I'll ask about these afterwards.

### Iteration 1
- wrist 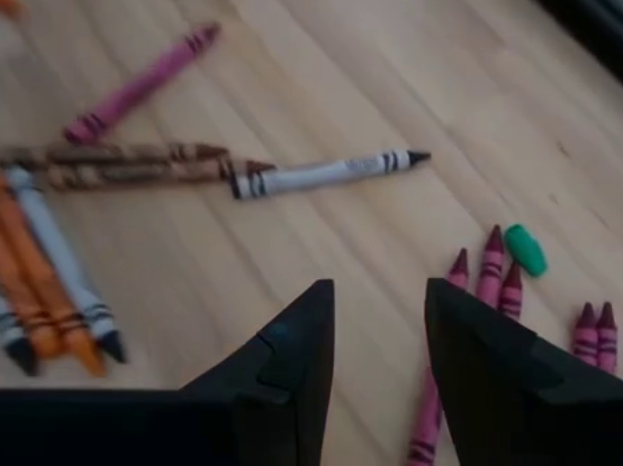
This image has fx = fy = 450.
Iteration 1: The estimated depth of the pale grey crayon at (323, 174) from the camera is 0.201 m.

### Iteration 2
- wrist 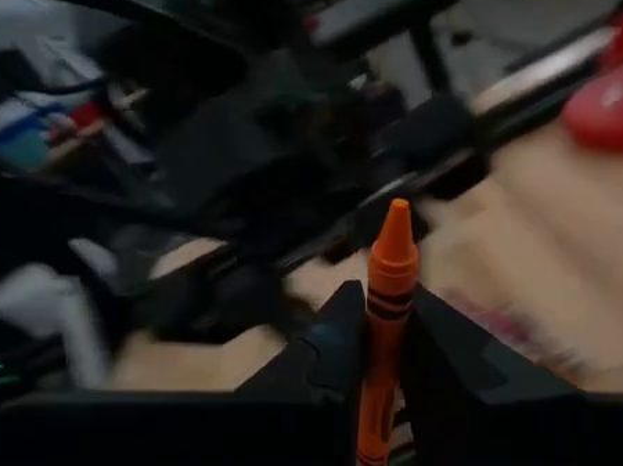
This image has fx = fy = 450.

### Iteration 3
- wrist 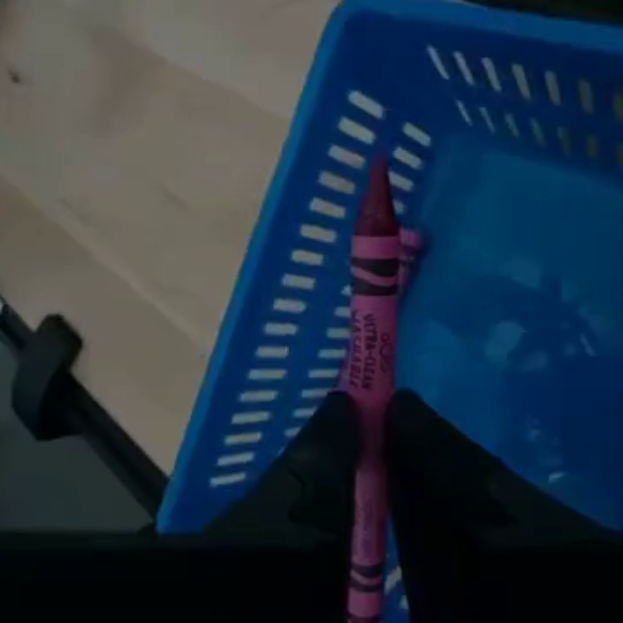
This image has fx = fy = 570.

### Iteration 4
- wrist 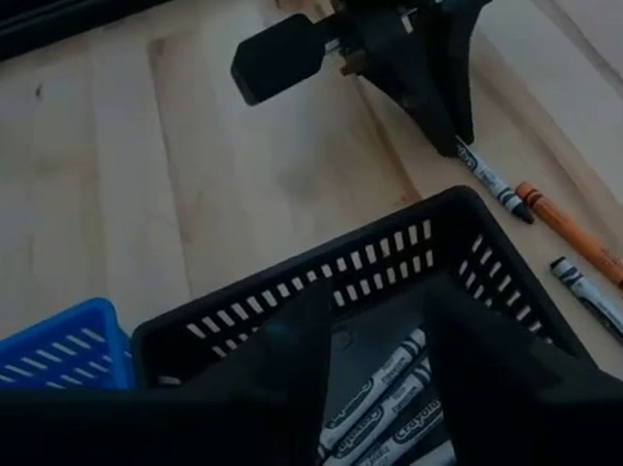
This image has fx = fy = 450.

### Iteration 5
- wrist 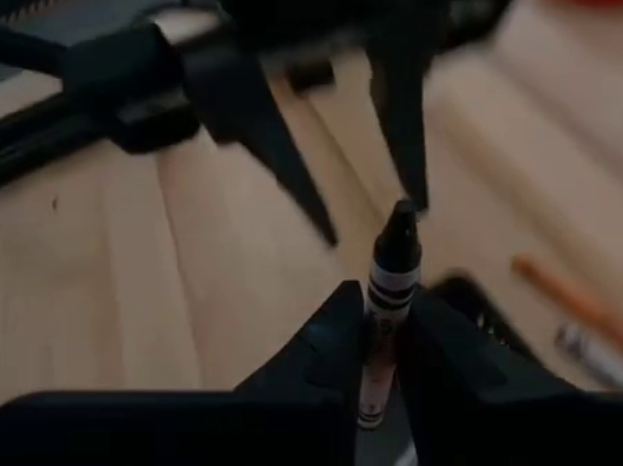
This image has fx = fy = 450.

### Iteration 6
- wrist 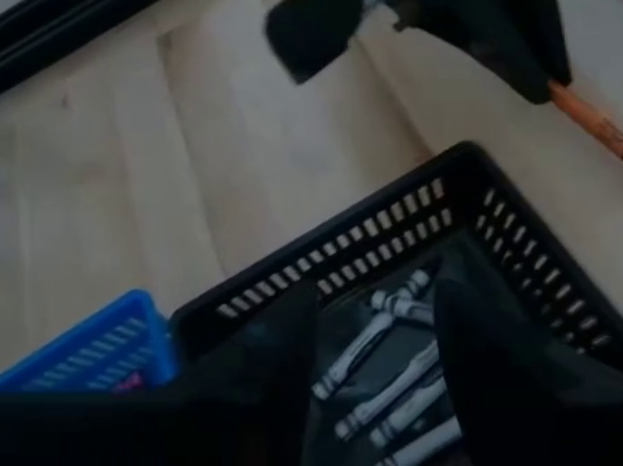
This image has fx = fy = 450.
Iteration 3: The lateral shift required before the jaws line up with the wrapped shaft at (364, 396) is 0.003 m to the left.
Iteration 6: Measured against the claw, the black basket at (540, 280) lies right.
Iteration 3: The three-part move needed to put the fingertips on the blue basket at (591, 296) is 0.062 m to the right, 0.007 m up and 0.046 m forward.
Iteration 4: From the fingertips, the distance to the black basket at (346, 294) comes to 0.104 m.
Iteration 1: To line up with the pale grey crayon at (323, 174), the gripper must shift left.
